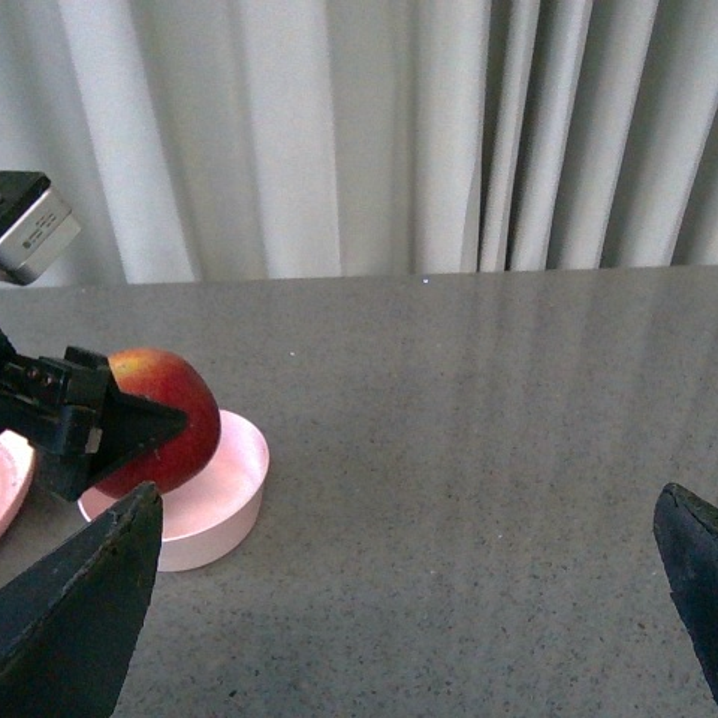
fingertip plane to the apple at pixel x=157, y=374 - 21.7 centimetres
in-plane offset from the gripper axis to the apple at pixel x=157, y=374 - left: 12.4 centimetres; down: 10.5 centimetres
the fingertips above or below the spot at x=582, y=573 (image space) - above
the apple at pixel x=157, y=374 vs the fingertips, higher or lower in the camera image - higher
